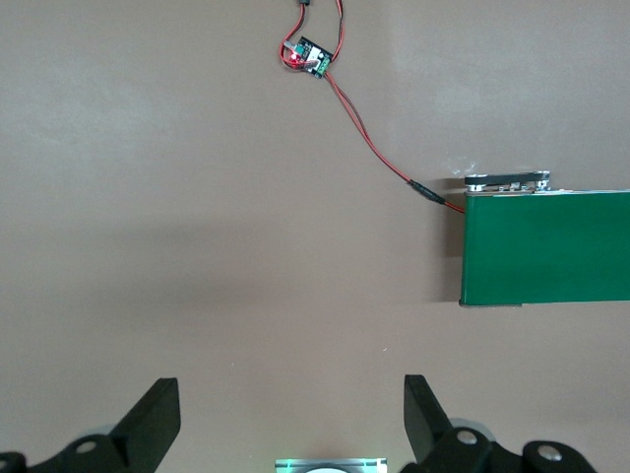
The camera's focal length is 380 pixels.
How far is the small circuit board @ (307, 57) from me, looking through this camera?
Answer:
19.9 in.
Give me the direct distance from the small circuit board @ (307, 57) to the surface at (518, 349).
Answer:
21.5 in.
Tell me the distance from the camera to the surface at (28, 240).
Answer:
22.8 in.
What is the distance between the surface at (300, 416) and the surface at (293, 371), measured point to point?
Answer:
3.4 in.
